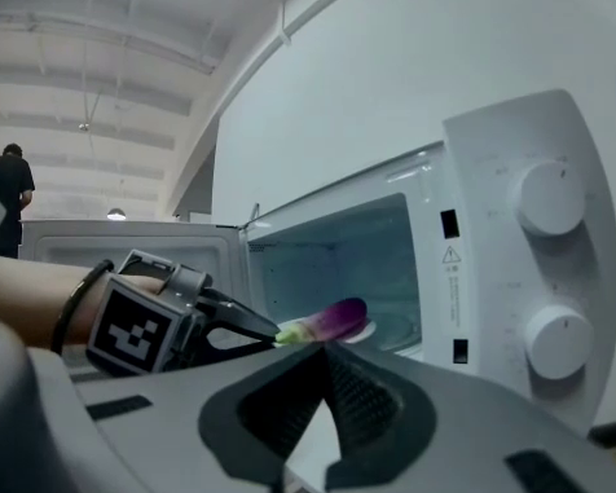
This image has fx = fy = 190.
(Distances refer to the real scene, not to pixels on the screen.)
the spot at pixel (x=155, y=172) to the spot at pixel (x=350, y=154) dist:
6.15 meters
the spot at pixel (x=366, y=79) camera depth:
0.54 meters
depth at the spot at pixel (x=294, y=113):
0.81 meters
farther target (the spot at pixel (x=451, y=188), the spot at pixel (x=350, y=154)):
The spot at pixel (x=350, y=154)
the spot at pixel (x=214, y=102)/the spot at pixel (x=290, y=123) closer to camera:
The spot at pixel (x=290, y=123)
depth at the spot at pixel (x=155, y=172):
4.57 meters
